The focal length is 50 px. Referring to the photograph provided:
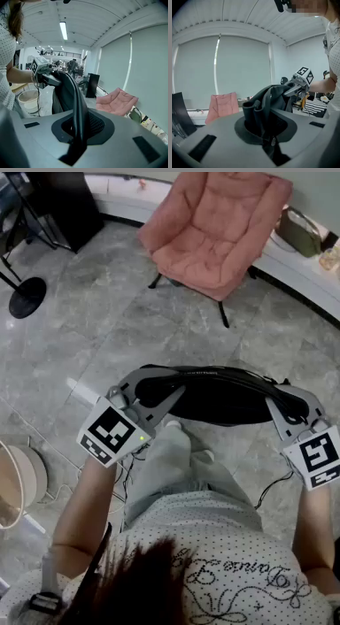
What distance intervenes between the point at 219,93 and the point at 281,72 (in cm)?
214.8

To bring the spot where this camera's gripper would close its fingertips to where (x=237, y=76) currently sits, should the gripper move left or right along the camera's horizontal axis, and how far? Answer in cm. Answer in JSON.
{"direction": "left", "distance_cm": 53.9}

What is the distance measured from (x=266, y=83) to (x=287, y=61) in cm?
147.3

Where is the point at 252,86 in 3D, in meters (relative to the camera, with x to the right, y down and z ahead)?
(-0.117, 0.066, 1.524)

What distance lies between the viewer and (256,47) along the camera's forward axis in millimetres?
1481

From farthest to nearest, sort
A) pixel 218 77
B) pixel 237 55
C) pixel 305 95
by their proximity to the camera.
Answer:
pixel 237 55
pixel 218 77
pixel 305 95

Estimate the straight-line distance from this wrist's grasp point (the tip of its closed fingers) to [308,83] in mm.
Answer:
223

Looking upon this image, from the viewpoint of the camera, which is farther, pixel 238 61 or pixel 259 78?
pixel 259 78

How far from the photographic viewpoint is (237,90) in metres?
1.370

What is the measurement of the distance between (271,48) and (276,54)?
11.54 inches

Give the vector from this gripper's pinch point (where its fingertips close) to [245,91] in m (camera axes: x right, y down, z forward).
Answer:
(-0.322, 0.155, 1.353)

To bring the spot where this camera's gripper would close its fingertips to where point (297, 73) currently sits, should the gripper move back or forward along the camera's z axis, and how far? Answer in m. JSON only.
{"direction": "forward", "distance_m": 0.091}

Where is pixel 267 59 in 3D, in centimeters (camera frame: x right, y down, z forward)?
(42.6, -90.2, 168.7)

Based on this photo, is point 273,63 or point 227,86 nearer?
point 227,86

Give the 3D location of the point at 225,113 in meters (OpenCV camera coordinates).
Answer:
(-0.703, 0.661, 0.944)

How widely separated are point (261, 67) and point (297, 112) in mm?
1940

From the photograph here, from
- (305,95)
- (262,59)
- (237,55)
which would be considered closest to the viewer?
(305,95)

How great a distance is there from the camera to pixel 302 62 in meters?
1.379

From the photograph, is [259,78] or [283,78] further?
[259,78]

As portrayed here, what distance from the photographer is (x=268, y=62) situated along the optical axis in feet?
5.607

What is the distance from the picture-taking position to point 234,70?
1.303 metres

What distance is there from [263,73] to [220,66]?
1.288m

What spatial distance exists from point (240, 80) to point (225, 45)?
1.112 meters

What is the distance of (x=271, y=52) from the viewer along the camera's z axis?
5.276 ft

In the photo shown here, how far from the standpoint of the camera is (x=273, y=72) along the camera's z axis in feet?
5.362

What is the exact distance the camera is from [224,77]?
48.23 inches

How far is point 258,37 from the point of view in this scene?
1.370 m
